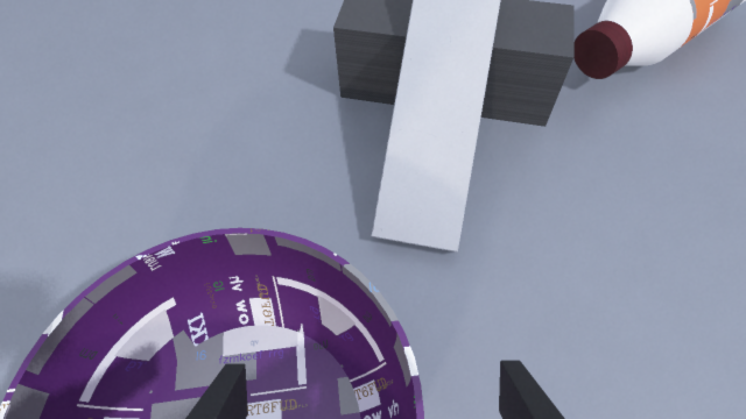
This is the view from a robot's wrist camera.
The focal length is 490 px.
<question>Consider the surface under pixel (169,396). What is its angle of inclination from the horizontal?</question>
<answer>Roughly 0°</answer>
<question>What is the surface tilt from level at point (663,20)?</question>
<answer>Roughly 47°</answer>
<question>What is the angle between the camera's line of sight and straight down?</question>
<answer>Roughly 32°</answer>
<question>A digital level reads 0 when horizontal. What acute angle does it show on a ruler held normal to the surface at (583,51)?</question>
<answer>Roughly 0°</answer>
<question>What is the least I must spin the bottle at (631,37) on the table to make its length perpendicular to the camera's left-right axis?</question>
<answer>Roughly 54°</answer>
